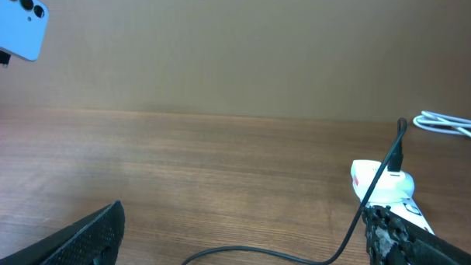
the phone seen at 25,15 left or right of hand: left
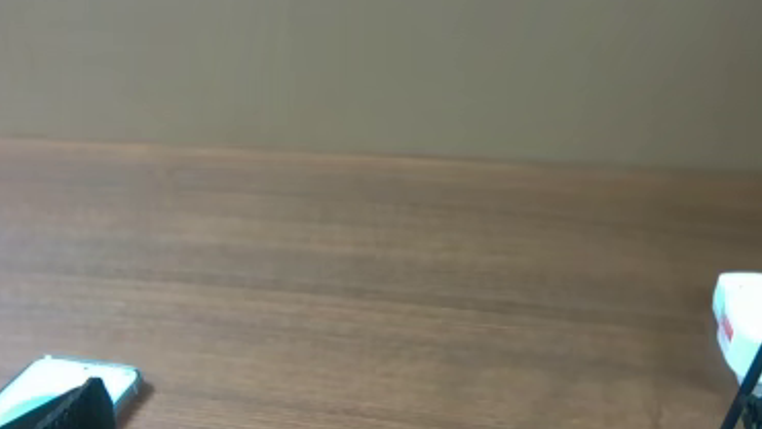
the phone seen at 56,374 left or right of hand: left
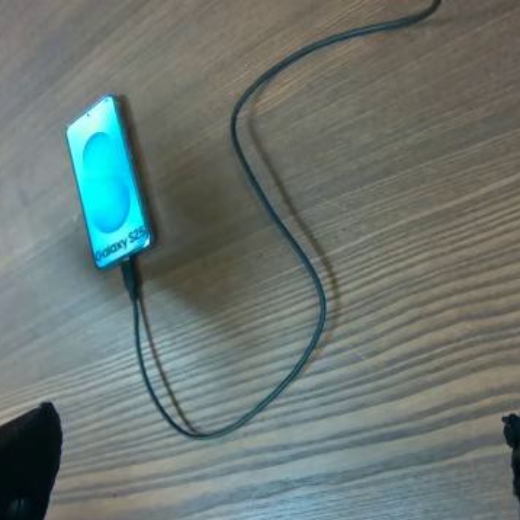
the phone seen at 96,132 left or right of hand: left
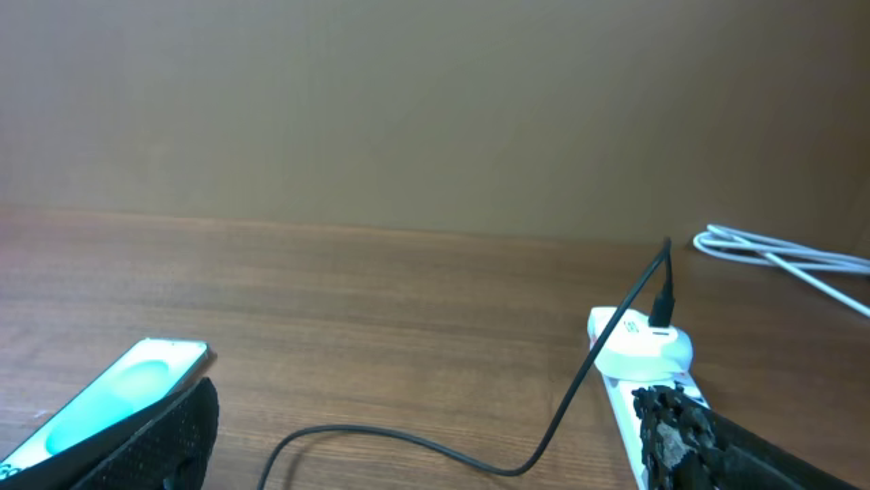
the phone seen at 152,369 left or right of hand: left
